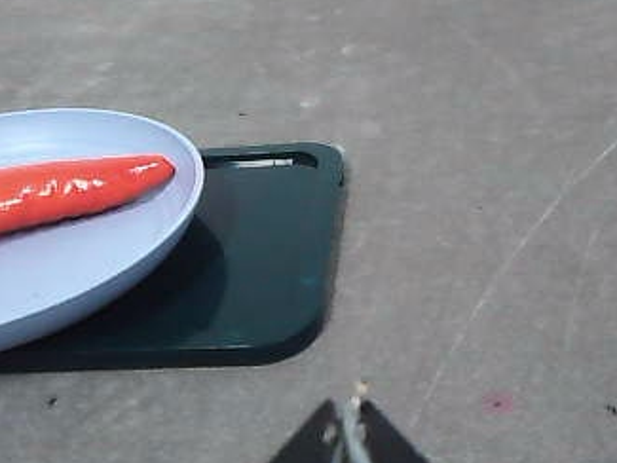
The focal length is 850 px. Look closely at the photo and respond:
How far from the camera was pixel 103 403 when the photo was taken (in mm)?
316

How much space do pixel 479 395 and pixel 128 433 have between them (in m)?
0.124

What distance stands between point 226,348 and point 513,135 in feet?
0.704

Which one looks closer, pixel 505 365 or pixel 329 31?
pixel 505 365

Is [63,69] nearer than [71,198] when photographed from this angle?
No

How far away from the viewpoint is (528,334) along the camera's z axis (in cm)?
31.8

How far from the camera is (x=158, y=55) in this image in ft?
2.002

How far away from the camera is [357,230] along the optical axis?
0.394 metres

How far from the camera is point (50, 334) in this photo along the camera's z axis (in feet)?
1.123

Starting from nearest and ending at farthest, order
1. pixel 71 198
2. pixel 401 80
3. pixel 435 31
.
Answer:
1. pixel 71 198
2. pixel 401 80
3. pixel 435 31

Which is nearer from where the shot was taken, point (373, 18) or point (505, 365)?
point (505, 365)

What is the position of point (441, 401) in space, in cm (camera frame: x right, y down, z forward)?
(4.6, 5.9, 29.5)

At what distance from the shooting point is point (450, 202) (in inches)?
15.97

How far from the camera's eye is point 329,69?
1.839 feet

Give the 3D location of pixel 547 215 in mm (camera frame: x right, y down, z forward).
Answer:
(109, -7, 385)

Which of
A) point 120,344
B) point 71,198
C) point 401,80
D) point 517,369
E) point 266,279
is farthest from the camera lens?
point 401,80

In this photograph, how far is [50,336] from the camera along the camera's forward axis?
342 millimetres

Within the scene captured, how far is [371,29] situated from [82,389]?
14.87 inches

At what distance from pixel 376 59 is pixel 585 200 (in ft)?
0.707

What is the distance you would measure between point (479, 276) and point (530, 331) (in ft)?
0.132

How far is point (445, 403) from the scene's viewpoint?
0.963 ft

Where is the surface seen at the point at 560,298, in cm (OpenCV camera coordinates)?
(10.0, 2.7, 33.4)

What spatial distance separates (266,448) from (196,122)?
27.1 centimetres
